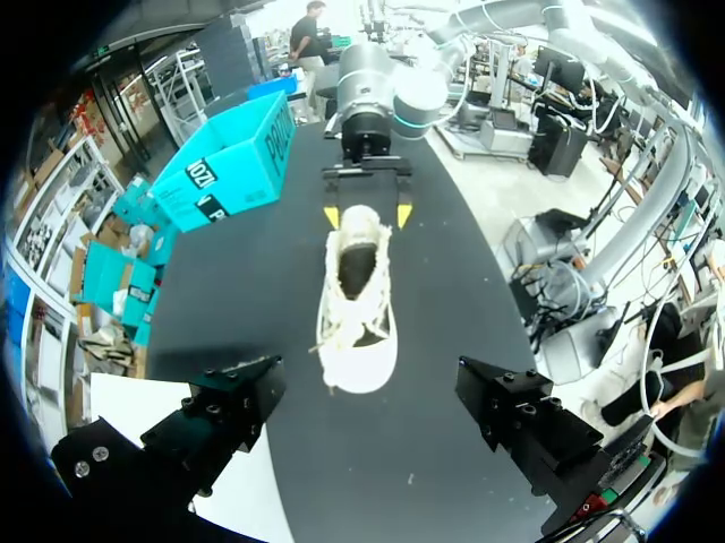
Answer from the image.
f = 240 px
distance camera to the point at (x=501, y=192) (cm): 148.0
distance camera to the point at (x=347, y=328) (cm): 24.1
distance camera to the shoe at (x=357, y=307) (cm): 24.2
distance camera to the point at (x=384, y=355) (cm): 24.9
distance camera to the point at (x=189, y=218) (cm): 42.6
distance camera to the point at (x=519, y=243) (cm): 96.1
